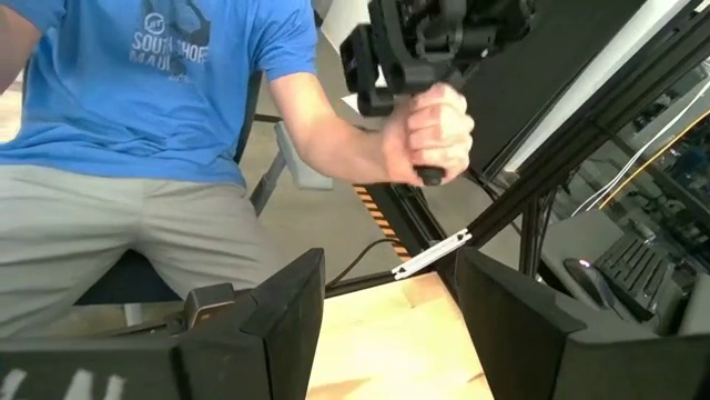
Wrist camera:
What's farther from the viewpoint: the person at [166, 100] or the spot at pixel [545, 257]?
The spot at pixel [545, 257]
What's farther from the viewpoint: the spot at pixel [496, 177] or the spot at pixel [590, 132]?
The spot at pixel [496, 177]
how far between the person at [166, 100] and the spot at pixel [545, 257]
82.2 centimetres
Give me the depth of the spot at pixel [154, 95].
55.0 centimetres
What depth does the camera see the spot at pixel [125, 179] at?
54.3 centimetres
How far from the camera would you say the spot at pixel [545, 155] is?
53.3 centimetres
